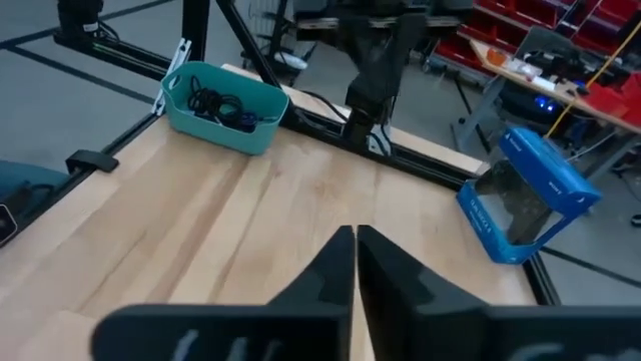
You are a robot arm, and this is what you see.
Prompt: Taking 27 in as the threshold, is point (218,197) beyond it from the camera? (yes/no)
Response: no

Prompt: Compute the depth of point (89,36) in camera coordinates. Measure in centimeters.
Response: 62.9 cm

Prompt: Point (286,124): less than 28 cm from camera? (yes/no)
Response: no

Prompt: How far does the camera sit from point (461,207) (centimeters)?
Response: 64.9 cm

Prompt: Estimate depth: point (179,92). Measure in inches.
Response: 22.6 in

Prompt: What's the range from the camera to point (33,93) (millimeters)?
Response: 1613 mm

